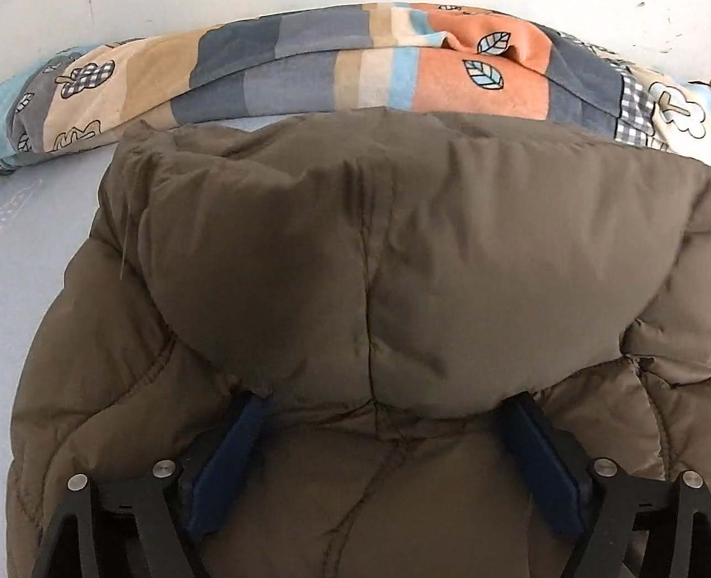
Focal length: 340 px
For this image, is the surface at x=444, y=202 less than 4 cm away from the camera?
Nope
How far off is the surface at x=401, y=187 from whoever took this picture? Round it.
Around 9 cm
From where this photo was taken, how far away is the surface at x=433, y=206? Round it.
Around 9 cm
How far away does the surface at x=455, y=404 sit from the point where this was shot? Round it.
Around 10 cm
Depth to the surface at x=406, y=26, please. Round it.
Around 34 cm
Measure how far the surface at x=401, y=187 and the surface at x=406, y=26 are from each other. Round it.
Around 41 cm
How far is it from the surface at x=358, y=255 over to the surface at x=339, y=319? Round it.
Around 2 cm
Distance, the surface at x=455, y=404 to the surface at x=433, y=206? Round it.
Around 6 cm
